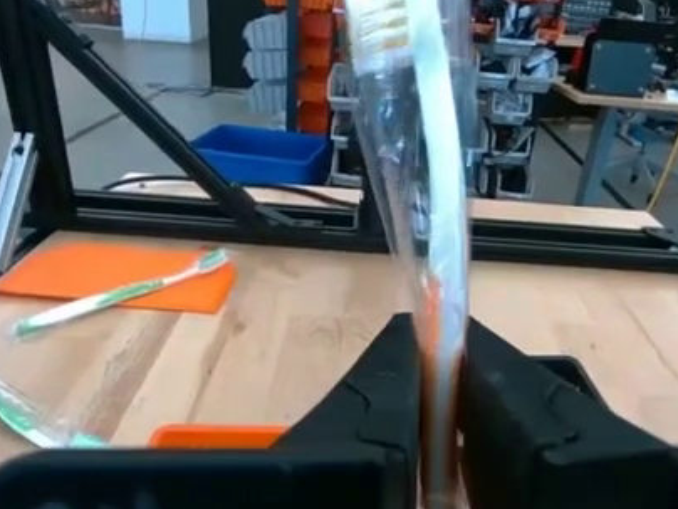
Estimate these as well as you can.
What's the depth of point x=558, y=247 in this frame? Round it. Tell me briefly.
Roughly 0.59m from the viewpoint.
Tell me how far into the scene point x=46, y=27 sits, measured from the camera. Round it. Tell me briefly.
Roughly 0.51m.
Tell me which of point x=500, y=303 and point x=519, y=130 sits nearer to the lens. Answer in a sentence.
Point x=500, y=303 sits closer.
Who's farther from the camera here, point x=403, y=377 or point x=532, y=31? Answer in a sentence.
Point x=532, y=31 lies farther out.
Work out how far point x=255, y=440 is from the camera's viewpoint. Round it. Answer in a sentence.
I'd say 0.29m.
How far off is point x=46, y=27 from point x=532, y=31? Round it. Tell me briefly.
Straight line: 1.87m.
